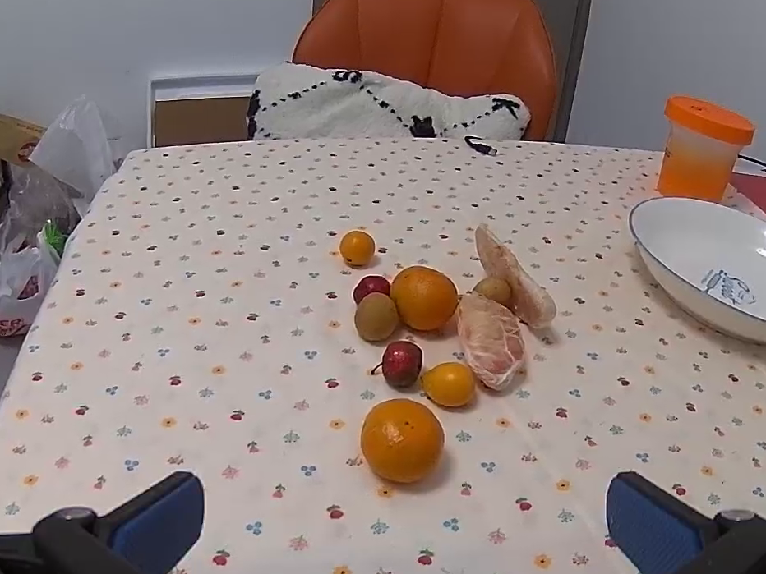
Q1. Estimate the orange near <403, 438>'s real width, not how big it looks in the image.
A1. Close to 3.9 centimeters.

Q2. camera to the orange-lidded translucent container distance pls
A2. I'd say 56.9 centimeters.

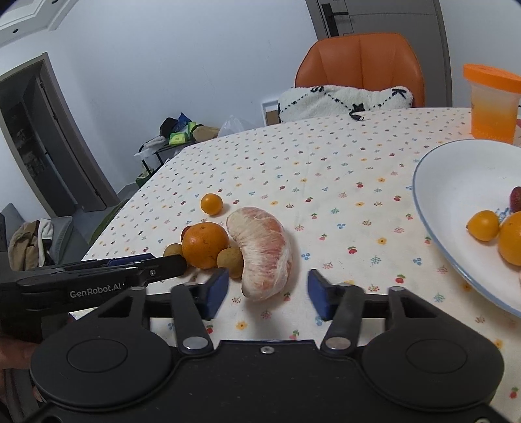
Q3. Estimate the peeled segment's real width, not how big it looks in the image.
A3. Close to 3.8 centimeters.

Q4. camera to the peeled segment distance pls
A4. I'd say 18.6 centimeters.

